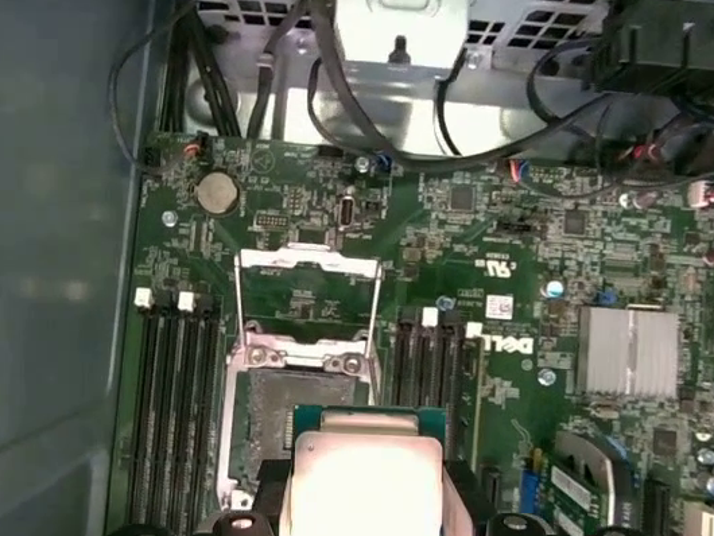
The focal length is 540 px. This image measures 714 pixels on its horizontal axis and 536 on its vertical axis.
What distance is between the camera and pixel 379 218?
270 millimetres

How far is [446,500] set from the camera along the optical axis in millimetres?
145

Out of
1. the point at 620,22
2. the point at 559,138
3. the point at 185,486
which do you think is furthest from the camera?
the point at 559,138

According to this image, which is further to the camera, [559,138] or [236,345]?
[559,138]

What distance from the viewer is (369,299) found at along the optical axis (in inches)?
10.55

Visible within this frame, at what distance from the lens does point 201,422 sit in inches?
10.21

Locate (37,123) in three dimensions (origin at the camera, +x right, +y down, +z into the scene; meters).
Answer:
(-0.105, -0.047, 0.169)

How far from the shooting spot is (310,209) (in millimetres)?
269

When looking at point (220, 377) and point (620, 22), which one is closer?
point (620, 22)

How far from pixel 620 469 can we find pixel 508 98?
18.9 cm

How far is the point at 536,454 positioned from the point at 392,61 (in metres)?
0.192

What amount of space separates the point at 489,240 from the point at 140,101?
18.8 centimetres

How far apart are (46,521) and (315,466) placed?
0.134m

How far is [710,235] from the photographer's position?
0.277 meters

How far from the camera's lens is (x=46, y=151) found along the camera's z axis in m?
0.178

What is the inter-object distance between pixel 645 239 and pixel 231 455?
0.235 metres

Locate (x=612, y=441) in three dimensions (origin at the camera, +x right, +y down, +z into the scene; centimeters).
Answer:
(12.4, 8.4, 26.4)

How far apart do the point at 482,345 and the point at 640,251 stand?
9.4 centimetres

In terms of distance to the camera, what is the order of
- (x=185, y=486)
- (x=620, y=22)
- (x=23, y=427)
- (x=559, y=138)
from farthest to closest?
(x=559, y=138)
(x=185, y=486)
(x=620, y=22)
(x=23, y=427)

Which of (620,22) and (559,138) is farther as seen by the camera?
(559,138)

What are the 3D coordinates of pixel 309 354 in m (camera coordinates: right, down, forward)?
(-0.023, 0.042, 0.258)

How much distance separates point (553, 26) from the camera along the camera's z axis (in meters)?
0.259

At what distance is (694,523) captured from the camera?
262 millimetres
